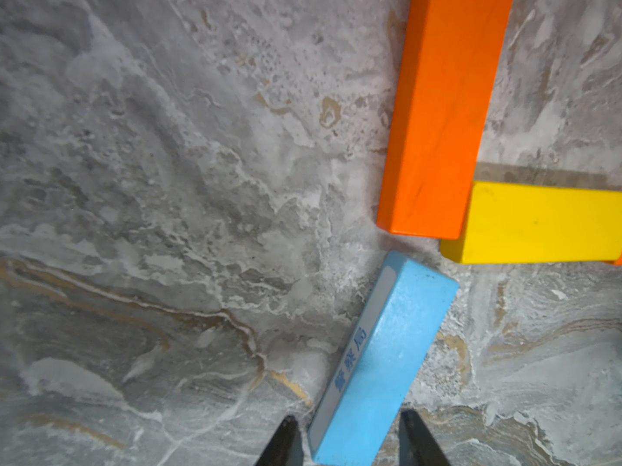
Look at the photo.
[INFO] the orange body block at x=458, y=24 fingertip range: 121 millimeters.
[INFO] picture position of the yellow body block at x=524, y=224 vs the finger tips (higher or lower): Higher.
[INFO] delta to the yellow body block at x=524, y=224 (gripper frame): Right: 69 millimeters, up: 47 millimeters, forward: 46 millimeters.
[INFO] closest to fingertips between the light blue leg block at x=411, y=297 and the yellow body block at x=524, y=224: The light blue leg block.
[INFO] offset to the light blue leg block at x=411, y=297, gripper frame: Right: 23 millimeters, up: 27 millimeters, forward: 29 millimeters.
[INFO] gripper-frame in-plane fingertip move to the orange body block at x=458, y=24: Right: 32 millimeters, up: 108 millimeters.
